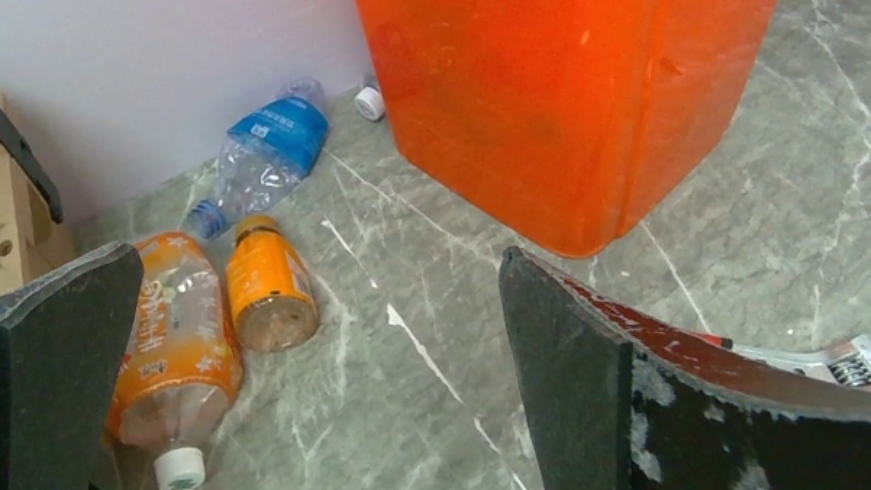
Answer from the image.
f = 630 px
> If the image is split into two equal columns numbered 0 and 1 from the left, which holds the crushed blue-labelled bottle at 274,141, column 1 or column 0?
column 0
> Which side edge of the frame is the small orange bottle at 274,312 farthest from: right or left?
right
> To centre the small orange bottle at 274,312 in a zoomed-in view, which direction should the view window pan, left or right?
left
